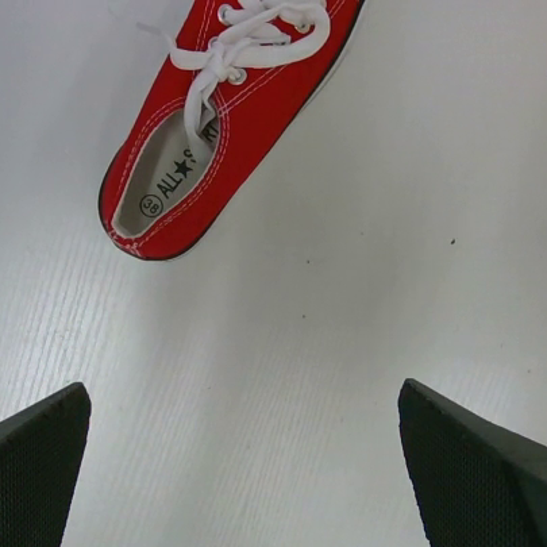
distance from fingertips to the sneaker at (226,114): 16.7 centimeters
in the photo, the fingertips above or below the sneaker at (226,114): below
